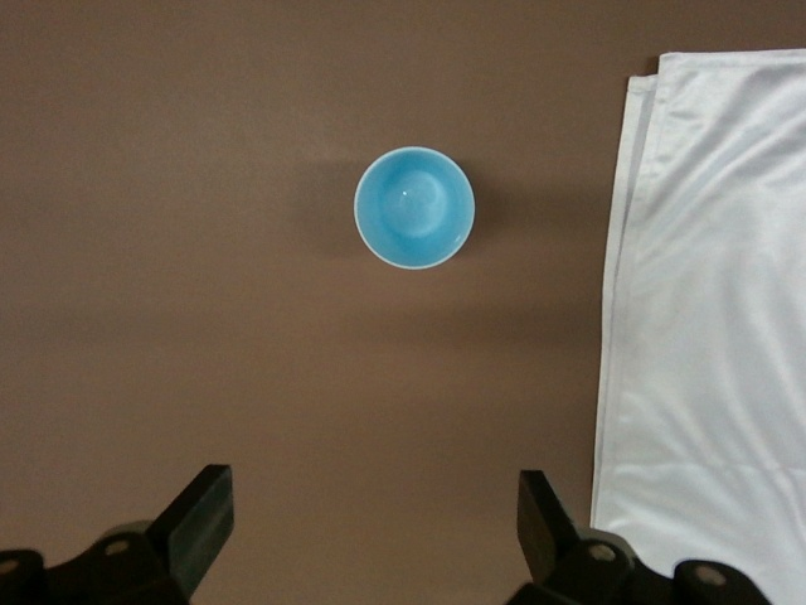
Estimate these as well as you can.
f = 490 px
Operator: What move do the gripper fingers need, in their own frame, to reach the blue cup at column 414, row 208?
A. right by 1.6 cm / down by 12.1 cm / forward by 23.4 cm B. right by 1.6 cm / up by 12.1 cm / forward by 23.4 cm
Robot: B
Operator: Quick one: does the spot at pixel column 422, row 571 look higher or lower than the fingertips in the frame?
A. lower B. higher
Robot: A
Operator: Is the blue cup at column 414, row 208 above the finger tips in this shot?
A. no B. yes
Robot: B
